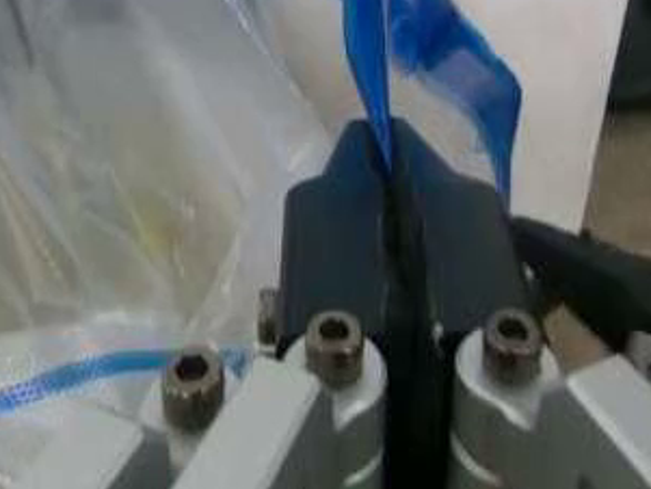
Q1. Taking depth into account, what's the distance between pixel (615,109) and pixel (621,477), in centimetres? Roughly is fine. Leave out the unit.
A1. 96

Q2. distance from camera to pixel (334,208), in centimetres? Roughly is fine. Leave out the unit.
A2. 12

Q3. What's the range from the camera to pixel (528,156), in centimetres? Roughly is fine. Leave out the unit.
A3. 62

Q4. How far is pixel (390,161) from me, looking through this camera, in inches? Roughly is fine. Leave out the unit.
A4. 5

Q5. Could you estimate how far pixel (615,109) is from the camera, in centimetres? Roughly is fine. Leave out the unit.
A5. 95

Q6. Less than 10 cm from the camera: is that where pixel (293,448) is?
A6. Yes.

